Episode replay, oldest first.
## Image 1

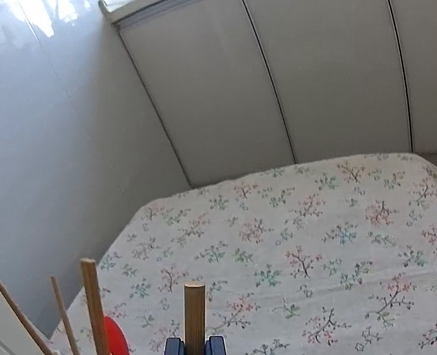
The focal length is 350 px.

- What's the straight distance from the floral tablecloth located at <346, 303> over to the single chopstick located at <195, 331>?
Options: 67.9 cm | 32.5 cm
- 32.5 cm
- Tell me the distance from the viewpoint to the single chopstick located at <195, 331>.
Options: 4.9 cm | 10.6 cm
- 10.6 cm
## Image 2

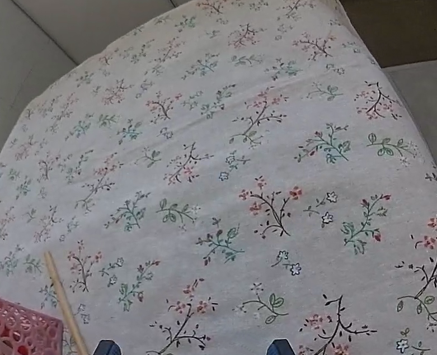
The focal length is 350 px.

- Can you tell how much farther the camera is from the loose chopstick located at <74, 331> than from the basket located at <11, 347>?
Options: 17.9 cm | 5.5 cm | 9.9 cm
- 5.5 cm
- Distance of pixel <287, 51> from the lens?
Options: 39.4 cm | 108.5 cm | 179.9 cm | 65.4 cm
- 39.4 cm
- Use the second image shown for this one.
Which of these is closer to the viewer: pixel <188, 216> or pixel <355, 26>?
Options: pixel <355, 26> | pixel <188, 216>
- pixel <188, 216>
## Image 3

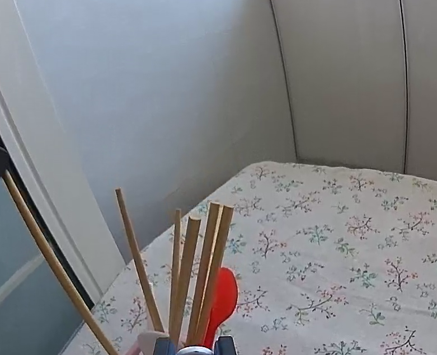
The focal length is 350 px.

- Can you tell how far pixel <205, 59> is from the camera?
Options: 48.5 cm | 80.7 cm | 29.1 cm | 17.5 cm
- 80.7 cm
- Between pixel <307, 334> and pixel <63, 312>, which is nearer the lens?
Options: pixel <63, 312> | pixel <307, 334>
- pixel <307, 334>
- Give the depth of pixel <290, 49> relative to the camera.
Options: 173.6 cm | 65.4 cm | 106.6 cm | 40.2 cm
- 106.6 cm
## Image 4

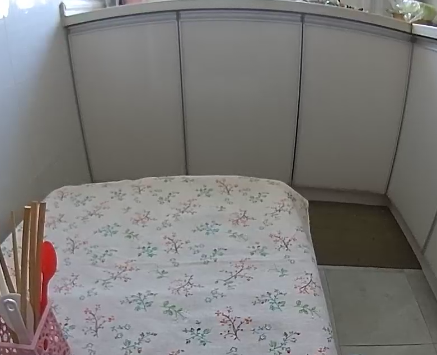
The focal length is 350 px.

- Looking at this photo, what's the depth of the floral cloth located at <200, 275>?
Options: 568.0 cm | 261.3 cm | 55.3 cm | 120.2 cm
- 55.3 cm
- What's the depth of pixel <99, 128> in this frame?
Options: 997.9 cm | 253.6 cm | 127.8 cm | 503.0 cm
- 127.8 cm
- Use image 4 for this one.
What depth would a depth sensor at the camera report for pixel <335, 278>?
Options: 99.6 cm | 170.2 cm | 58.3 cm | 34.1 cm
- 99.6 cm
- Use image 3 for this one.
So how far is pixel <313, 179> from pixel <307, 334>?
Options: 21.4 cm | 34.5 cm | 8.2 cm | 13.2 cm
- 34.5 cm
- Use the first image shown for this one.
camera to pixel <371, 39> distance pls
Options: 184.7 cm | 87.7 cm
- 87.7 cm
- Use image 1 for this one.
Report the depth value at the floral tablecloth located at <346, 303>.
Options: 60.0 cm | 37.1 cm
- 37.1 cm
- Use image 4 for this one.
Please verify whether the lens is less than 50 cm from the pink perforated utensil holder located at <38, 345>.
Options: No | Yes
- Yes
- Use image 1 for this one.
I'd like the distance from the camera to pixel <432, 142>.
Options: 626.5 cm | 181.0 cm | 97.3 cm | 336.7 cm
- 97.3 cm
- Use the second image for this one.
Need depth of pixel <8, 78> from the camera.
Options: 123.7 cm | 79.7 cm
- 79.7 cm
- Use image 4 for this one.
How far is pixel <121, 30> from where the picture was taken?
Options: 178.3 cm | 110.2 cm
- 110.2 cm
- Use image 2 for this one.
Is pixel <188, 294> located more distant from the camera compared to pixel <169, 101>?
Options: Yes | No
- No
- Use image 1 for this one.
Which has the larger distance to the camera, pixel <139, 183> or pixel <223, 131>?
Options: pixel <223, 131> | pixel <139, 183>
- pixel <223, 131>
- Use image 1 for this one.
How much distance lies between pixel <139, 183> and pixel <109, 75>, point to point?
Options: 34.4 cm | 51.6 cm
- 34.4 cm
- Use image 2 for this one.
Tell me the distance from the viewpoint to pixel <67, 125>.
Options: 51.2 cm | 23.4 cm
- 51.2 cm
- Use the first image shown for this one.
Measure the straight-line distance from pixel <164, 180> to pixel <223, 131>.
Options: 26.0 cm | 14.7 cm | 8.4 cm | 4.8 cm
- 26.0 cm
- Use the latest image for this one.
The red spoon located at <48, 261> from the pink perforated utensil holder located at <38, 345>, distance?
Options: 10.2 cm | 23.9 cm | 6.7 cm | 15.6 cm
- 10.2 cm
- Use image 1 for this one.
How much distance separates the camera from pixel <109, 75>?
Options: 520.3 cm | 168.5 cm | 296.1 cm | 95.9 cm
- 95.9 cm
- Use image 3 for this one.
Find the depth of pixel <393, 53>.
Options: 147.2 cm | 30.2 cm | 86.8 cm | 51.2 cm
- 86.8 cm
